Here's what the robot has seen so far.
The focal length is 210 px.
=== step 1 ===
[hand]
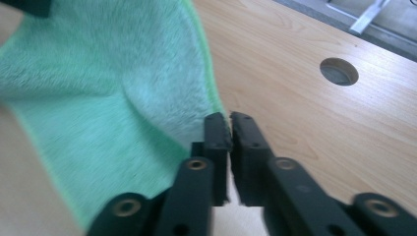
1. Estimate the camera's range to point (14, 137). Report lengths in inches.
9 inches
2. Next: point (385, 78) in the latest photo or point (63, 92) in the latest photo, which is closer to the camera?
Point (63, 92) in the latest photo
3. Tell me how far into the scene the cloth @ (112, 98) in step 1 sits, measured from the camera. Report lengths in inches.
9 inches
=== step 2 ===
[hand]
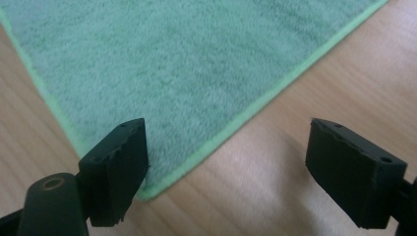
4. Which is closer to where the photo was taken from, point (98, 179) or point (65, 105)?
Point (98, 179)
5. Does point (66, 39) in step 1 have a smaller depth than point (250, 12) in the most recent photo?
No
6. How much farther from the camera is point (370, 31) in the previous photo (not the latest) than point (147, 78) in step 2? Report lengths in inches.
44 inches
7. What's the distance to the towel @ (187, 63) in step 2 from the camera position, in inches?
5 inches
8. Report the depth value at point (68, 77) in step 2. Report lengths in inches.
5 inches
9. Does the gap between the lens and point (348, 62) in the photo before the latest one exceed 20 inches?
No
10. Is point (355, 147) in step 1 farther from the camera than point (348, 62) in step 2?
Yes
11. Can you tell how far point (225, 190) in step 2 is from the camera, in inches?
4 inches
